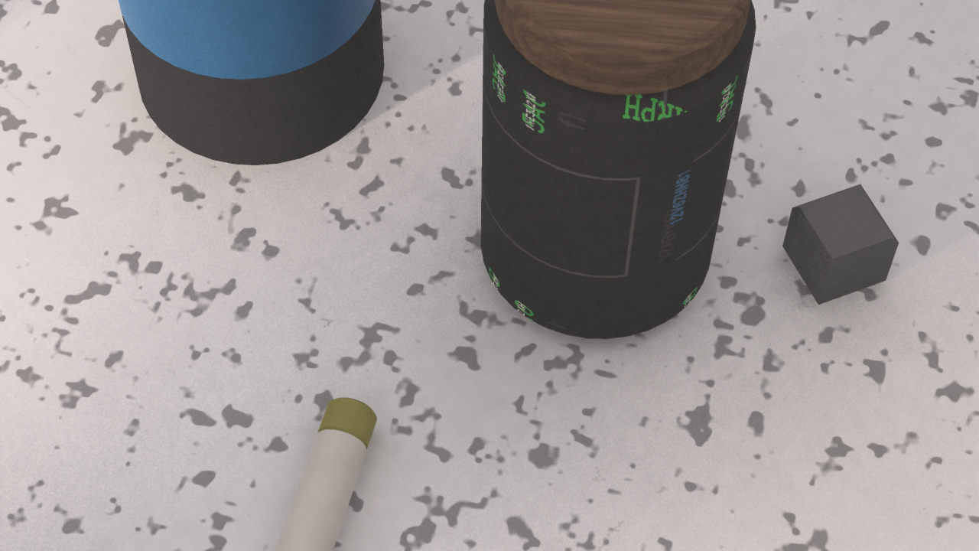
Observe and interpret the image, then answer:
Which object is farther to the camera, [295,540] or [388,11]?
[388,11]

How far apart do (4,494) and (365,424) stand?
3.84 inches

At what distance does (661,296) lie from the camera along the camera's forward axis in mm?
498

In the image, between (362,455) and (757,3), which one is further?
(757,3)

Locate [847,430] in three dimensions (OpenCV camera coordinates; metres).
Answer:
(0.098, 0.042, 0.500)

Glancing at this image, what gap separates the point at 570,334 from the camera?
508 mm

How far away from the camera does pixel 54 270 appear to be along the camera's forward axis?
0.526 metres

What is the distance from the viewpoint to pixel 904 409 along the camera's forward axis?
1.653 feet

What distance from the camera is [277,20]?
0.497 metres

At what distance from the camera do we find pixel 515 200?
1.549 ft

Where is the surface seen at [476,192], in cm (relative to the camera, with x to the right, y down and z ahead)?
(-0.4, -2.5, 54.3)

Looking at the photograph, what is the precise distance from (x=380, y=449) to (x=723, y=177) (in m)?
0.117

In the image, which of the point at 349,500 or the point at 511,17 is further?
the point at 349,500

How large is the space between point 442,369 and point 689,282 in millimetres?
72

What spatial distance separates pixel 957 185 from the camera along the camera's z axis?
1.793 ft

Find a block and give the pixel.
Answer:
(840, 243)

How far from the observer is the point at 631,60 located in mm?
415

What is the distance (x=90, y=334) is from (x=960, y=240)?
251mm
